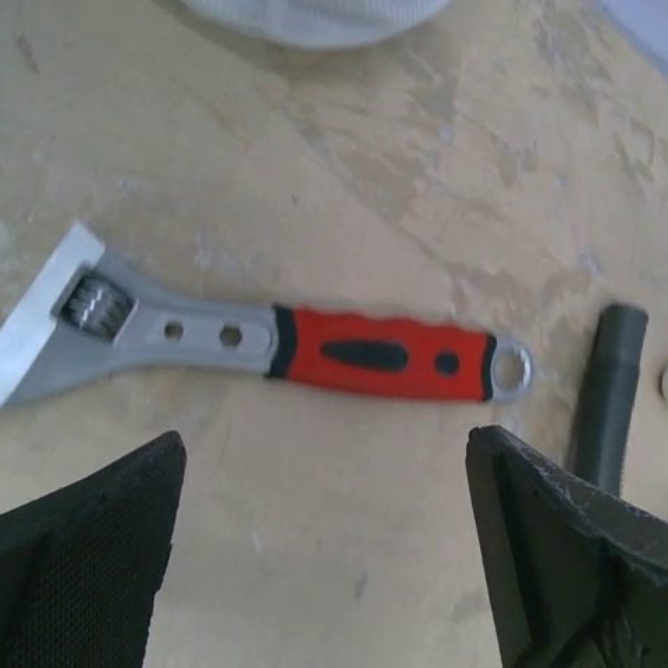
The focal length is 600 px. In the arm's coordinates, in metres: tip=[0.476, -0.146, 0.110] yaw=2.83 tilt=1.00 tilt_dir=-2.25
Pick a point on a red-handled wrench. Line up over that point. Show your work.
Red-handled wrench: at (227, 334)
Going straight down, the gripper lands at: (225, 420)
Gap right in the picture ≈ -0.003 m
Gap up in the picture ≈ 0.033 m
Picture right, in the arm's axes = (cos(yaw), sin(yaw)) = (cos(2.83), sin(2.83)) = (-0.952, 0.307)
Picture up, in the arm's axes = (-sin(yaw), cos(yaw)) = (-0.307, -0.952)
Move = gap right × picture right + gap up × picture up = -0.003 × (-0.952, 0.307) + 0.033 × (-0.307, -0.952) = (-0.007, -0.032) m
New position = tip + move = (0.476, -0.146) + (-0.007, -0.032) = (0.469, -0.178) m
Length of the move = √((-0.007)² + (-0.032)²) = 0.033 m
Lined up before moving (within 0.02 m)? 0.033 ≥ 0.02, so no
